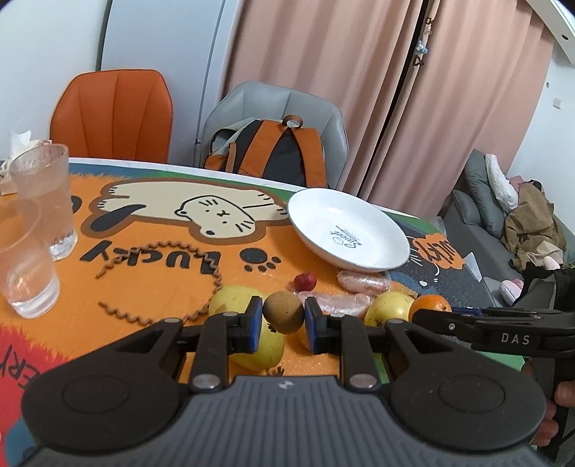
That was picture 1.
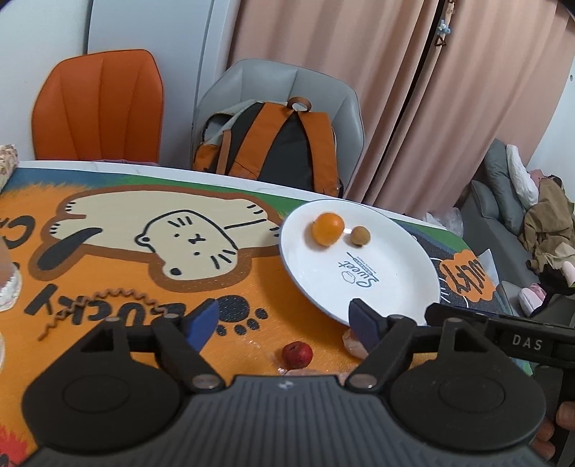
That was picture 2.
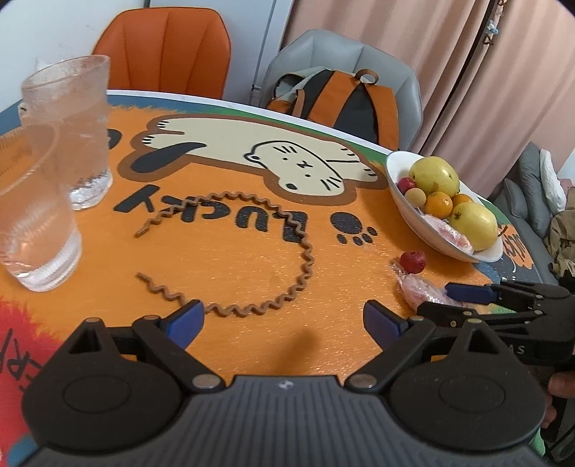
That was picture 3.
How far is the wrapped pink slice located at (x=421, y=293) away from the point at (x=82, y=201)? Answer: about 12.3 inches
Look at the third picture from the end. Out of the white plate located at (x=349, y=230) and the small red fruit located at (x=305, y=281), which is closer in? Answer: the small red fruit
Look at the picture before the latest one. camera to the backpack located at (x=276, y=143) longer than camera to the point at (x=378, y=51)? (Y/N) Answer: N
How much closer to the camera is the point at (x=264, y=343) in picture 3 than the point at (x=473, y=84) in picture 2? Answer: 37.9 inches
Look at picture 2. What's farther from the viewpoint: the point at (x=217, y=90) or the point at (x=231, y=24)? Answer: the point at (x=231, y=24)
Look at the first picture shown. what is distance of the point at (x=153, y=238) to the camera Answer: about 12.7 inches
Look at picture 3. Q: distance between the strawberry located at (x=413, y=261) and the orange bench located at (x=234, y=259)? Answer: about 6.5 inches
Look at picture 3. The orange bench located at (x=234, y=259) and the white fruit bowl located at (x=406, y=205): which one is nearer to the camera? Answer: the orange bench
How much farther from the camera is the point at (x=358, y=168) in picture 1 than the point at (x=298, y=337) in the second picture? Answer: 55.7 inches
